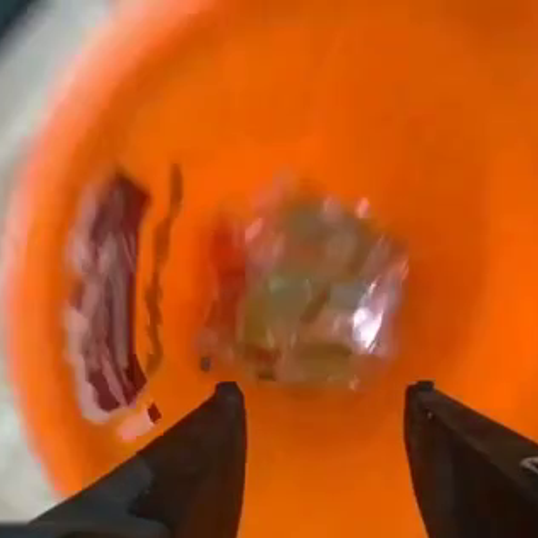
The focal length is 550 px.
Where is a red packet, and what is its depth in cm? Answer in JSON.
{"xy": [111, 291], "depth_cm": 14.5}
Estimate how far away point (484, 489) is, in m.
0.073
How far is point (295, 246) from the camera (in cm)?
22.9
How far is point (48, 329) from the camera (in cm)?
11.5
